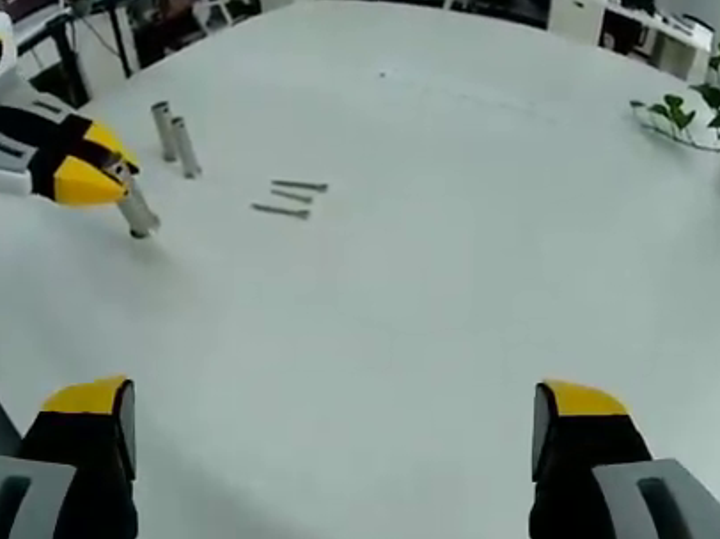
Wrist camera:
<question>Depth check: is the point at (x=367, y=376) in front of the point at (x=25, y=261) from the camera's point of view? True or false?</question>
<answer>True.</answer>
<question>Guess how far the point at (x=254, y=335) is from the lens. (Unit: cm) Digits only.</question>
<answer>22.9</answer>
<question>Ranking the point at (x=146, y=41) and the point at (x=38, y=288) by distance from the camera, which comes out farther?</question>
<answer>point at (x=146, y=41)</answer>
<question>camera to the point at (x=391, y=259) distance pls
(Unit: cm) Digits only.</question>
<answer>27.1</answer>
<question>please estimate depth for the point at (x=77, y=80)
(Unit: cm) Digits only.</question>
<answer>64.2</answer>
